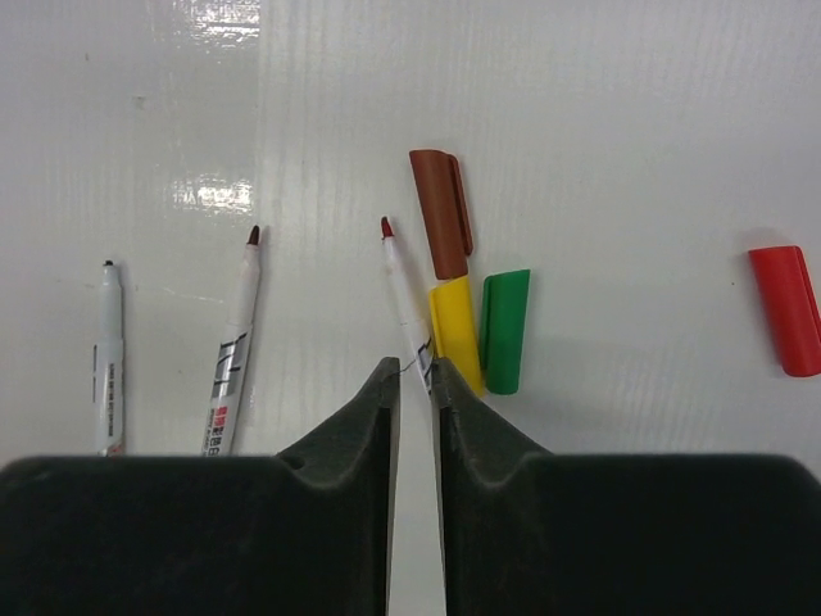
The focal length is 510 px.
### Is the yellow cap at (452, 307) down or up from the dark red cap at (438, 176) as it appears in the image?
Down

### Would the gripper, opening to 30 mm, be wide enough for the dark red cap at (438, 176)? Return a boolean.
True

